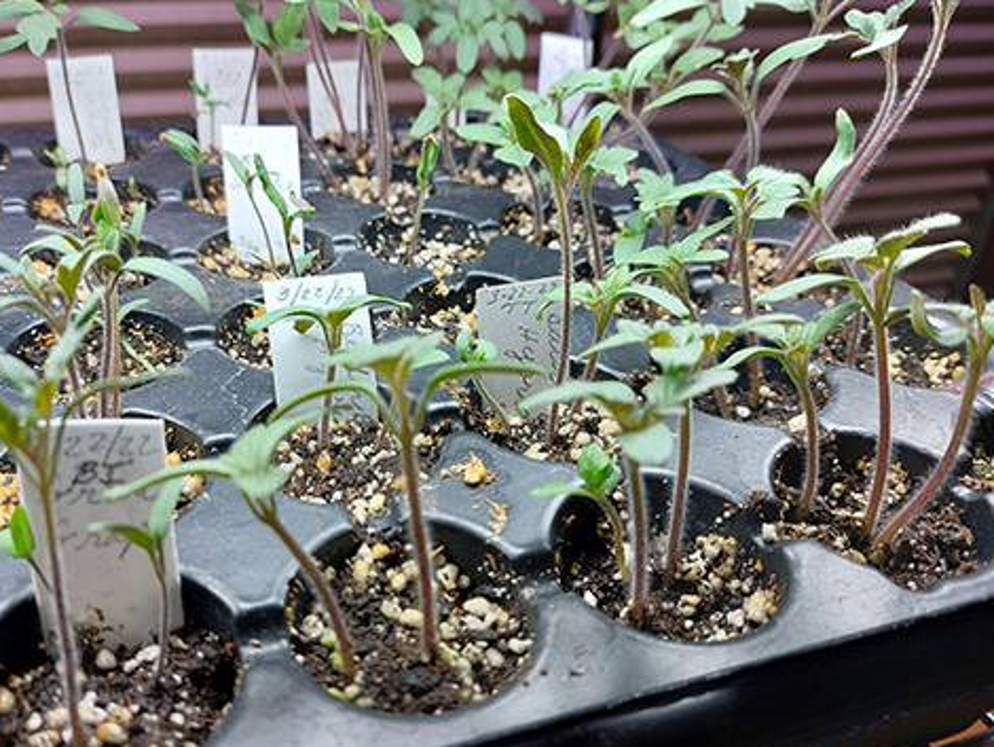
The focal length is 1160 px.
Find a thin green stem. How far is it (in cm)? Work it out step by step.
Location: (946, 453)
Endpoints: (882, 553), (988, 345)
Apparent size = sqrt((988 - 882)^2 + (553 - 345)^2) = 233 px
Real size ≈ 5.2 cm
Distance from the camera = focal length * real size / apparent size = 1160 * 5.2 / 233 = 25.9 cm
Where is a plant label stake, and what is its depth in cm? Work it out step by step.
Location: (104, 555)
Endpoints: (100, 420), (111, 646)
Apparent size = sqrt((111 - 100)^2 + (646 - 420)^2) = 226 px
Real size ≈ 4.4 cm
Distance from the camera = focal length * real size / apparent size = 1160 * 4.4 / 226 = 22.6 cm
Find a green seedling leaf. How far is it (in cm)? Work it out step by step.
Location: (534, 136)
Endpoints: (506, 98), (561, 174)
Apparent size = sqrt((561 - 506)^2 + (174 - 98)^2) = 94 px
Real size ≈ 2.0 cm
Distance from the camera = focal length * real size / apparent size = 1160 * 2.0 / 94 = 24.7 cm
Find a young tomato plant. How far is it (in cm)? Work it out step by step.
Location: (407, 430)
Endpoints: (398, 341), (432, 654)
Apparent size = sqrt((432 - 398)^2 + (654 - 341)^2) = 315 px
Real size ≈ 5.6 cm
Distance from the camera = focal length * real size / apparent size = 1160 * 5.6 / 315 = 20.6 cm
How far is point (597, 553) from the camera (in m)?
0.28
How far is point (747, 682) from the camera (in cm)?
22.4
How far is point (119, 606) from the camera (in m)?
0.23
